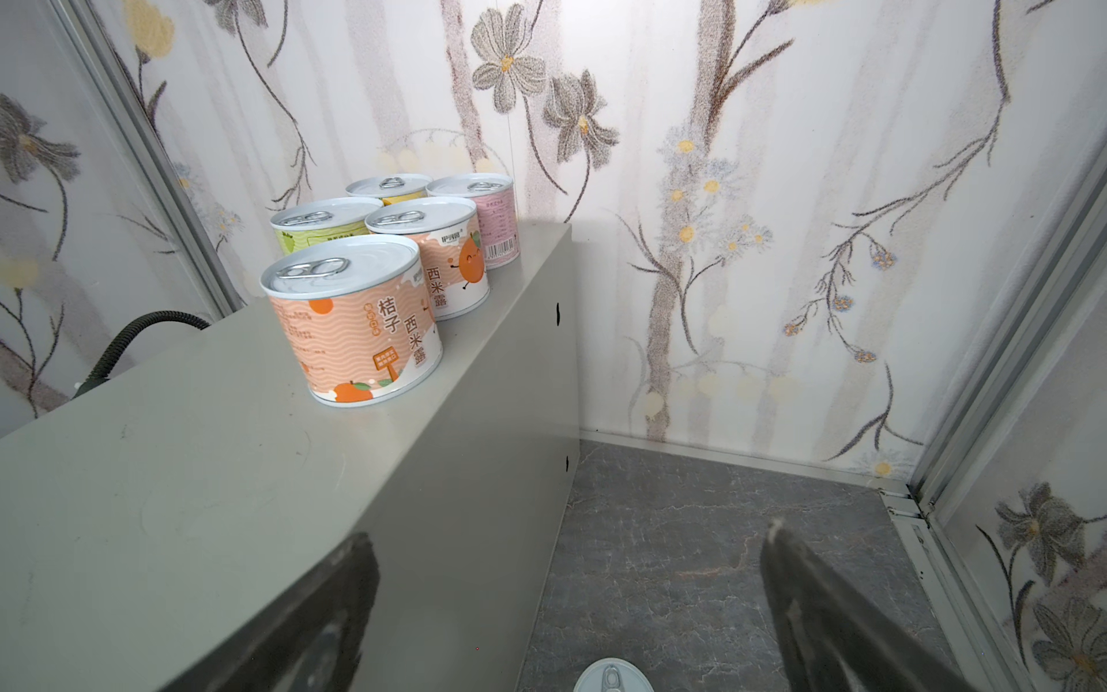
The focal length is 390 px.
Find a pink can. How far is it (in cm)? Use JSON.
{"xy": [486, 188], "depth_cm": 33.1}
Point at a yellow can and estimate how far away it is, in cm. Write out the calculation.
Position in the image: (405, 185)
Edge pixels: (351, 195), (428, 183)
Apparent size = √((428 − 351)² + (195 − 183)²) = 78 px
Real size ≈ 6.6 cm
Depth = focal length × real size / apparent size = 390 × 6.6 / 78 = 33.0 cm
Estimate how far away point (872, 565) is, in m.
0.469
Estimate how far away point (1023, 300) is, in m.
0.431
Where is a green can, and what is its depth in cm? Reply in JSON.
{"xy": [309, 224], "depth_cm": 27.4}
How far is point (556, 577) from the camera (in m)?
0.471
